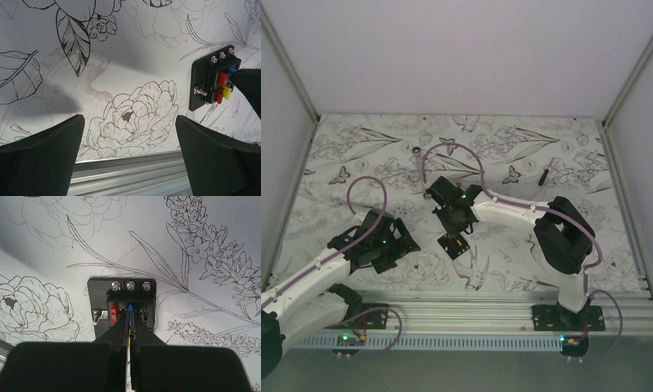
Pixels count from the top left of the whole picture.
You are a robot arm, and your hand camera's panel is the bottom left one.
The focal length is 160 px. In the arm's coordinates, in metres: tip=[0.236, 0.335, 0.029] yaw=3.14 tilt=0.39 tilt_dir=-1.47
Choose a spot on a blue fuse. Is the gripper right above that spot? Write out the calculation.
Blue fuse: pixel (129, 307)
Going straight down, the gripper lands at: (126, 309)
Offset right in the picture: about 0.003 m
Offset up in the picture: about 0.003 m
Picture right, in the arm's axes = (cos(yaw), sin(yaw)) = (cos(3.14), sin(3.14)) = (-1.000, 0.002)
Picture up, in the arm's axes = (-sin(yaw), cos(yaw)) = (-0.002, -1.000)
Move = offset right * picture right + offset up * picture up = 0.003 * (-1.000, 0.002) + 0.003 * (-0.002, -1.000) = (-0.003, -0.003) m
New position = tip + move = (0.236, 0.335) + (-0.003, -0.003) = (0.233, 0.332) m
Length of the move = sqrt((-0.003)^2 + (-0.003)^2) = 0.004 m
Lined up (within 0.02 m)? 0.004 < 0.02, so yes
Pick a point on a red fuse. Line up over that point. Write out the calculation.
Red fuse: pixel (114, 313)
Going straight down, the gripper lands at: (126, 309)
Offset right in the picture: about -0.011 m
Offset up in the picture: about -0.002 m
Picture right, in the arm's axes = (cos(yaw), sin(yaw)) = (cos(3.14), sin(3.14)) = (-1.000, 0.002)
Picture up, in the arm's axes = (-sin(yaw), cos(yaw)) = (-0.002, -1.000)
Move = offset right * picture right + offset up * picture up = -0.011 * (-1.000, 0.002) + (-0.002) * (-0.002, -1.000) = (0.011, 0.002) m
New position = tip + move = (0.236, 0.335) + (0.011, 0.002) = (0.247, 0.337) m
Length of the move = sqrt(0.011^2 + 0.002^2) = 0.011 m
Lined up before moving (within 0.02 m)? 0.011 < 0.02, so yes
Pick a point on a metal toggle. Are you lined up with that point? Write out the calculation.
Metal toggle: pixel (96, 317)
Going straight down, the gripper lands at: (126, 309)
Offset right in the picture: about -0.035 m
Offset up in the picture: about -0.020 m
Picture right, in the arm's axes = (cos(yaw), sin(yaw)) = (cos(3.14), sin(3.14)) = (-1.000, 0.002)
Picture up, in the arm's axes = (-sin(yaw), cos(yaw)) = (-0.002, -1.000)
Move = offset right * picture right + offset up * picture up = -0.035 * (-1.000, 0.002) + (-0.020) * (-0.002, -1.000) = (0.035, 0.020) m
New position = tip + move = (0.236, 0.335) + (0.035, 0.020) = (0.271, 0.355) m
Length of the move = sqrt(0.035^2 + 0.020^2) = 0.040 m
Lined up (within 0.02 m)? 0.040 >= 0.02, so no
